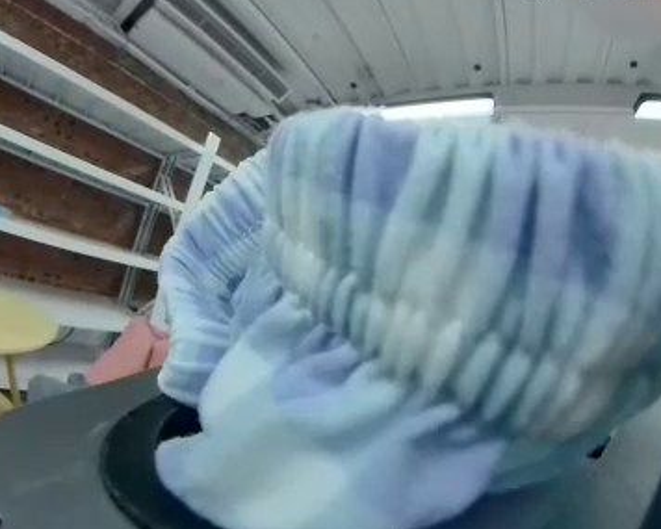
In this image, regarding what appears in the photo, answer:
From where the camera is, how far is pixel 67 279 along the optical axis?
58.73 inches

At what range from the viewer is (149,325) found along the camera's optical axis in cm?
95.4

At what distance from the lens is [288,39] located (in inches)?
65.94

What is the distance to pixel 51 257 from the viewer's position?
1354mm

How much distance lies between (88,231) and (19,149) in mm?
773

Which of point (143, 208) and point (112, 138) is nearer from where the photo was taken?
point (112, 138)

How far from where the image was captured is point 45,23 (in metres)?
0.817

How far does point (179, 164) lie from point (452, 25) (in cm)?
231.2

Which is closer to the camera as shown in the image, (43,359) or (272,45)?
(43,359)

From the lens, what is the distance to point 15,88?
835 millimetres

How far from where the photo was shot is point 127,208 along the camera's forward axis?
1791mm

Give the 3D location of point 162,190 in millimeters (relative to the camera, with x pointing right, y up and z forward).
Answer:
(-1321, 569, 1903)

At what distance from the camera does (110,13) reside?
115.2 centimetres

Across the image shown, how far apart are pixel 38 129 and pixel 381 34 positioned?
2462 millimetres

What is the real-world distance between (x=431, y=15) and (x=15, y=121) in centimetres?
278.1

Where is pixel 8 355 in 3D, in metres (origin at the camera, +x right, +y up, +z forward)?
(-1.134, -0.417, 0.613)
